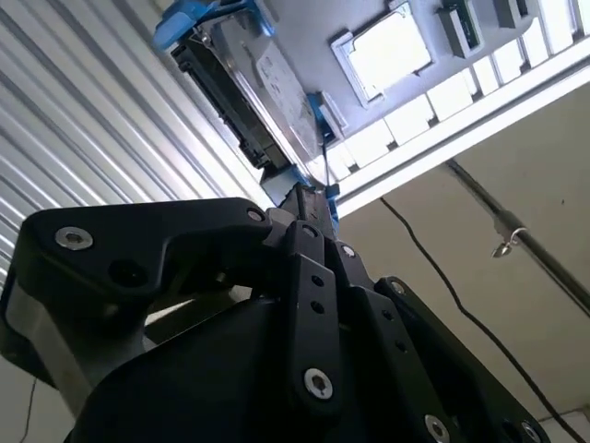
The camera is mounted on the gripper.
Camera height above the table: 0.313 m
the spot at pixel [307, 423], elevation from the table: 0.281 m
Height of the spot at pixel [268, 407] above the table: 0.278 m
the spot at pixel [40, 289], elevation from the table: 0.265 m
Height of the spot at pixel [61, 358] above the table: 0.272 m
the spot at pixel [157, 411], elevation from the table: 0.283 m
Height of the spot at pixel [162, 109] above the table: 0.000 m
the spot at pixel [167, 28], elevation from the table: 0.165 m
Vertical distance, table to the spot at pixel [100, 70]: 0.000 m
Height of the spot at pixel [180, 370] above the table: 0.275 m
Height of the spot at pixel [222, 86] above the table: 0.153 m
